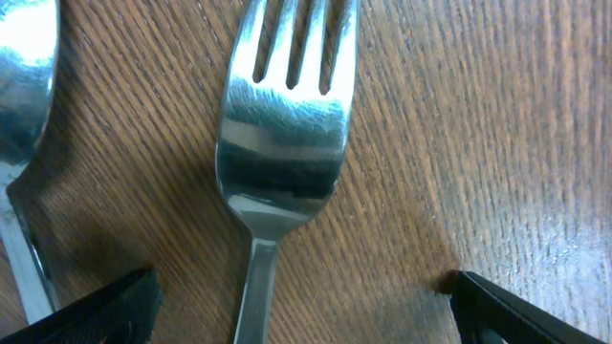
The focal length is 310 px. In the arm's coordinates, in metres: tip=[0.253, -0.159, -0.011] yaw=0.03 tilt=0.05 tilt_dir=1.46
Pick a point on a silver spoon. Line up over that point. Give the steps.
Silver spoon: pixel (29, 15)
Spot straight below the gripper: (302, 280)
Error right in the picture ≈ -0.055 m
Error up in the picture ≈ 0.074 m
Picture right, in the arm's axes = (cos(yaw), sin(yaw)) = (cos(0.03), sin(0.03)) = (1.000, 0.030)
Picture up, in the arm's axes = (-sin(yaw), cos(yaw)) = (-0.030, 1.000)
Move = error right · picture right + error up · picture up = -0.055 · (1.000, 0.030) + 0.074 · (-0.030, 1.000) = (-0.057, 0.072) m
New position = tip + move = (0.253, -0.159) + (-0.057, 0.072) = (0.196, -0.087) m
Distance to move = √((-0.057)² + 0.072²) = 0.092 m
Already lined up (within 0.02 m)? 0.092 ≥ 0.02, so no
